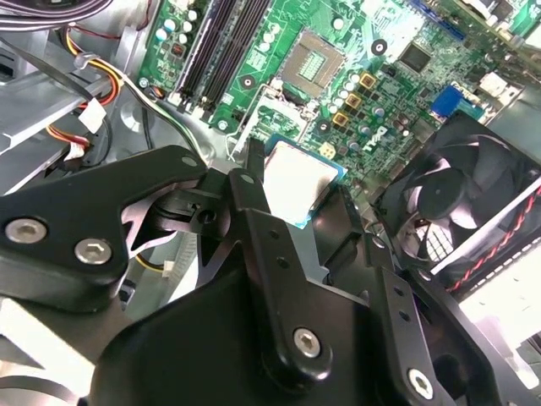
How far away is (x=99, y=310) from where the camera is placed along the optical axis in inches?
2.59

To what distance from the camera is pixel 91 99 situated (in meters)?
0.217

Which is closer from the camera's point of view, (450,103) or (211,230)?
(211,230)

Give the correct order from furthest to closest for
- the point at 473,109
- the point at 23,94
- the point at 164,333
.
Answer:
1. the point at 473,109
2. the point at 23,94
3. the point at 164,333

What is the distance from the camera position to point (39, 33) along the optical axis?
0.210 meters

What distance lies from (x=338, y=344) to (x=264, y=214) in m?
0.038

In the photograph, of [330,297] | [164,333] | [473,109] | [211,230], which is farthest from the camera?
[473,109]

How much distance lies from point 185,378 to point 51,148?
240mm

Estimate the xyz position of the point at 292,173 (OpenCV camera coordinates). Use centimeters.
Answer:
(1.0, -1.2, 14.7)

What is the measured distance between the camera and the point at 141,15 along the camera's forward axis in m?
0.256

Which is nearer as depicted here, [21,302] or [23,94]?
[21,302]

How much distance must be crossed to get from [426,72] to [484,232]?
151 mm

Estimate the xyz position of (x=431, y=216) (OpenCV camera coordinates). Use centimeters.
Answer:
(10.3, 1.0, 21.2)

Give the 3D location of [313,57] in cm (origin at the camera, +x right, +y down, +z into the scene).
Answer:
(3.4, -11.2, 25.9)

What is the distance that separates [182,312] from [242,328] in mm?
12

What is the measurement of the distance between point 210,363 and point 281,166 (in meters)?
0.099

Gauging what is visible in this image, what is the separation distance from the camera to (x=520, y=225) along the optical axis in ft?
0.541

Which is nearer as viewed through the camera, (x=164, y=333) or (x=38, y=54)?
(x=164, y=333)

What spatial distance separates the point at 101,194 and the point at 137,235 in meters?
0.023

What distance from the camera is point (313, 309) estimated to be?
7.1 cm

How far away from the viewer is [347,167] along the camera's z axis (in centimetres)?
31.4

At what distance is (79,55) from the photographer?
0.765 ft

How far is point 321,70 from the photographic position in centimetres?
26.5
